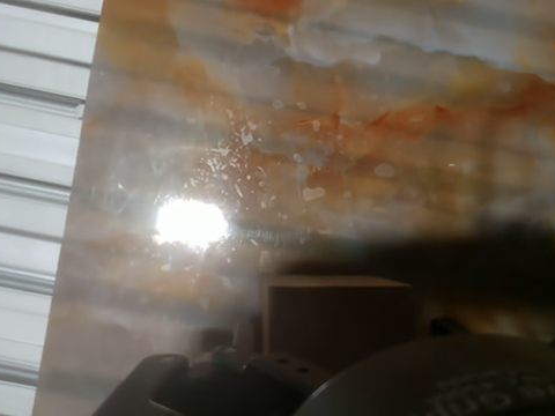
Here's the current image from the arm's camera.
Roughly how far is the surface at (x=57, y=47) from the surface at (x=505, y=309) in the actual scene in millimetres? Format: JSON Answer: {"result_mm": 269}
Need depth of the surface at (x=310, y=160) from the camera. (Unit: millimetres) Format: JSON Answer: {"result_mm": 274}
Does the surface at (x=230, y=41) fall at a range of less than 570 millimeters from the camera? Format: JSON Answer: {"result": true}
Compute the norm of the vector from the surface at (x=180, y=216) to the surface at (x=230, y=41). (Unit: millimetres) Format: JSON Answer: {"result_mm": 96}
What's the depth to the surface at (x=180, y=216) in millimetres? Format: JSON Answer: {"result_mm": 266}
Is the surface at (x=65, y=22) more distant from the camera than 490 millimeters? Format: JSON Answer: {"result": false}
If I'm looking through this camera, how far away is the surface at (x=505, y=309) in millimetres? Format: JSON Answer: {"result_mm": 278}
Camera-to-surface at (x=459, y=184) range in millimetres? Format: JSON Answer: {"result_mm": 281}
